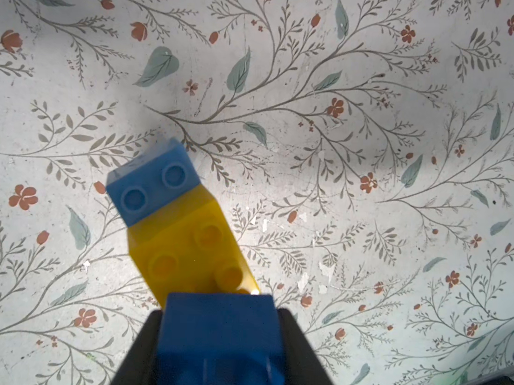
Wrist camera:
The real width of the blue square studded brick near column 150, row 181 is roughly 2 centimeters.
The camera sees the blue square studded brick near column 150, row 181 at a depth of 11 centimeters.
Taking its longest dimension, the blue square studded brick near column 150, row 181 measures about 3 centimeters.
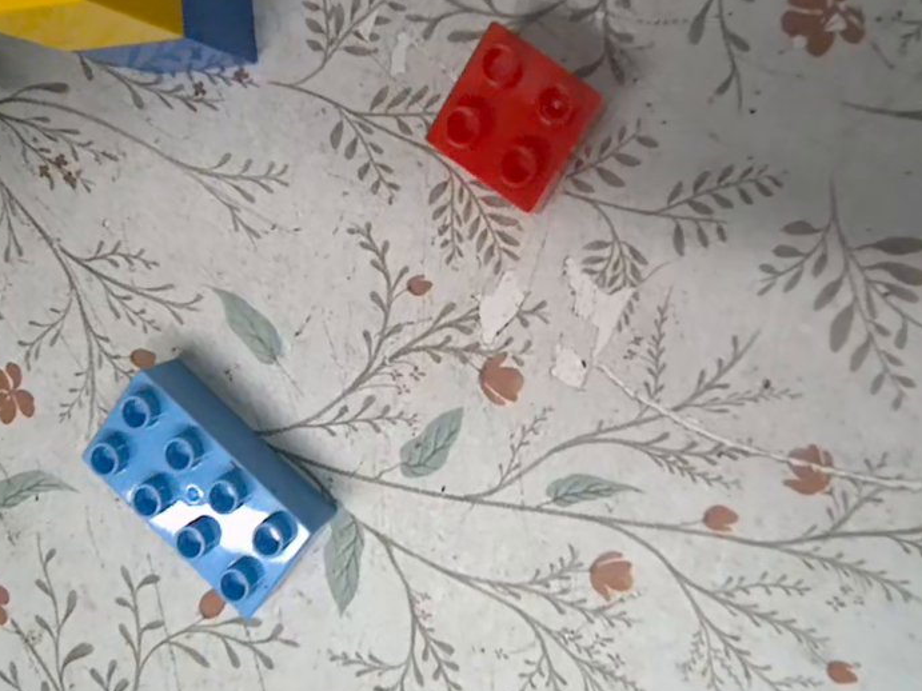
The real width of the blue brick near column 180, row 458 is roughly 4 centimeters.
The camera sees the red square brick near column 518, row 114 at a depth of 22 centimeters.
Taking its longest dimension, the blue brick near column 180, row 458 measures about 6 centimeters.
